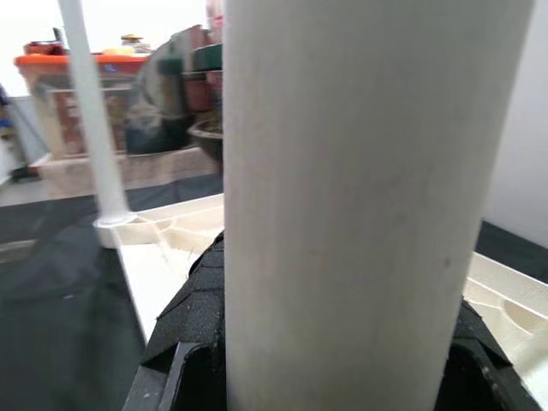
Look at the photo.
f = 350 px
<question>What distance separates pixel (74, 78) from the camera?</question>
<answer>413 millimetres</answer>
<question>Which of the two, pixel (75, 385) or pixel (478, 149), is further from the camera?</question>
<answer>Pixel (75, 385)</answer>
<question>What depth does the camera see pixel (148, 299) at?</question>
<answer>338 millimetres</answer>
<question>Which is farther from the spot the photo was taken from, pixel (147, 168) or pixel (407, 306)?</question>
<answer>Pixel (147, 168)</answer>
<question>Depth of pixel (436, 228) from the viewer?</question>
<answer>51 millimetres</answer>
